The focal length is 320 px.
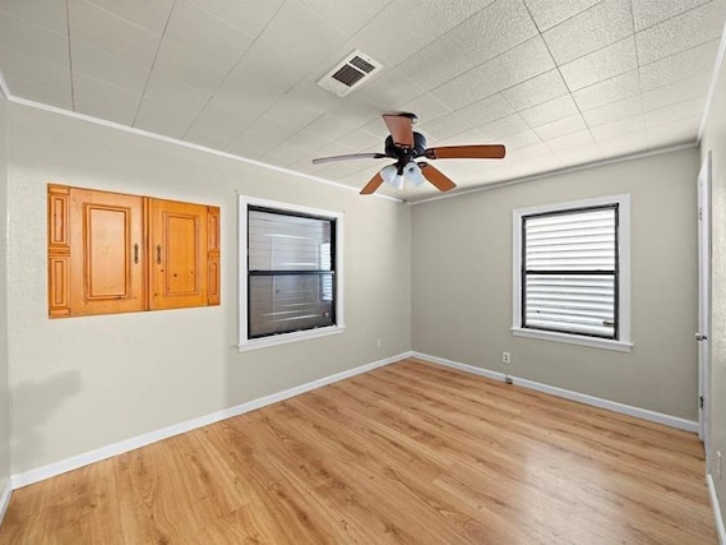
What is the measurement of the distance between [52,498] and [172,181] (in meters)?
2.32

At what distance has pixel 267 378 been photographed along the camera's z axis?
3407mm

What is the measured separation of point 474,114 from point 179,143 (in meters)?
2.44

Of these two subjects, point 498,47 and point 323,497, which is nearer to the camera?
point 498,47

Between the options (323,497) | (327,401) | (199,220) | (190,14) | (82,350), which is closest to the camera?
(190,14)

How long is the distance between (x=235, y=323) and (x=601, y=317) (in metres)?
3.74

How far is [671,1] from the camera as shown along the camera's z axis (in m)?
1.31

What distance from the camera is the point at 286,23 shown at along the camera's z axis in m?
1.47

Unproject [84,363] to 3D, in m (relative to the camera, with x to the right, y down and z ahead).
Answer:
(-2.02, 0.66, 2.38)

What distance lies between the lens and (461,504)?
191 cm

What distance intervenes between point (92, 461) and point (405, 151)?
320 centimetres

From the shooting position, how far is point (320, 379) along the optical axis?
3899 mm

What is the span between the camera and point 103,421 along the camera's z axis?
2456 mm

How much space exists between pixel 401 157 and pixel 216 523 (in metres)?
2.57

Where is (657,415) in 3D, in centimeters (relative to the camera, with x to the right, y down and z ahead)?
(269, 130, 286)

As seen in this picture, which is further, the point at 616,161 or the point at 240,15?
the point at 616,161

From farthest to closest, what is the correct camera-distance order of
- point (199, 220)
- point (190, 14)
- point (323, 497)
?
1. point (199, 220)
2. point (323, 497)
3. point (190, 14)

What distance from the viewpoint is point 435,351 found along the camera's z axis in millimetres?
4784

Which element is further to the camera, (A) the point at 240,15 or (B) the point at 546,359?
(B) the point at 546,359

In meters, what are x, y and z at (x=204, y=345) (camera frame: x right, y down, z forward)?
(-1.44, 0.67, 2.97)

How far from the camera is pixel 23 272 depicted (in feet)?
7.04

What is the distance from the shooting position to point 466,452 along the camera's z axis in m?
2.46

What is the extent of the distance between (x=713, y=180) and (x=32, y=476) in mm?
4696
